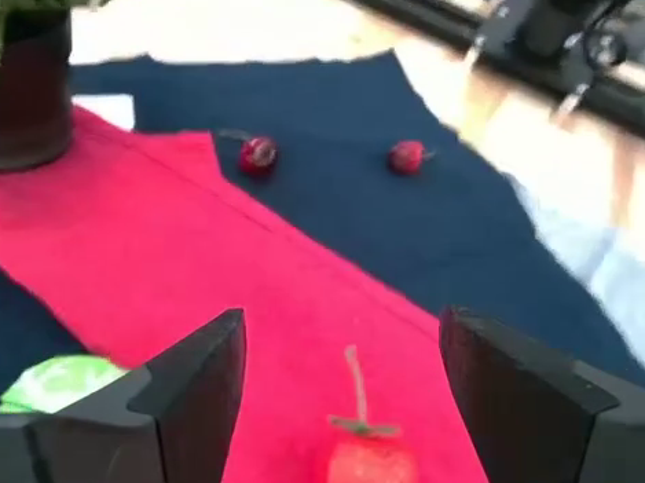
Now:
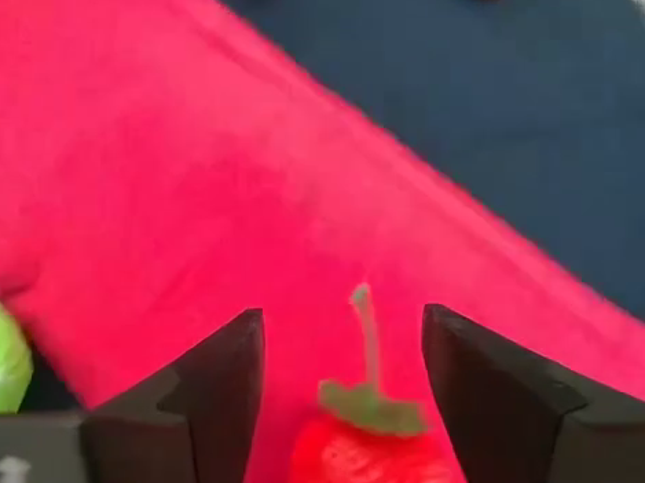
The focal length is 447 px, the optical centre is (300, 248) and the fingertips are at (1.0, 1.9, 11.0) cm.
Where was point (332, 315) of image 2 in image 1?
[331, 378]
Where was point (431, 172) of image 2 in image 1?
[384, 286]
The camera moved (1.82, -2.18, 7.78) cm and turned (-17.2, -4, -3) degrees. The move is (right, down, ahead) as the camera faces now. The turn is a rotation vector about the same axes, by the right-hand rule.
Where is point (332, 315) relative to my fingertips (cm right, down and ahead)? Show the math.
Match in image 1: (331, 378)
Lens distortion: small
Corrected for the turn = (331, 378) rotated by (17.2, 4, 3) degrees = (358, 243)
Shift in y = 243 - 315 = -72 px
Pixels from centre = 243 - 248 = -5 px
Depth = (focal length * move down - pixels from centre * move ahead) / shift = (447 * (-2.18) - (-5) * 7.78) / (-72) = (-974.46 - (-38.9)) / (-72) = -935.56 / (-72) = 13.0 cm
Right of the camera = (x - centre x) * depth / focal length = (332 - 300) * 13.0 / 447 = 0.9 cm
Down from the camera = (y - centre y) * depth / focal length = (315 - 248) * 13.0 / 447 = 1.9 cm
From the fingertips = (right, down, depth) - fingertips = (0.9, 1.9, 13.0) - (1.0, 1.9, 11.0) = (-0.1, 0.0, 2.0) cm
Between the fingers? no
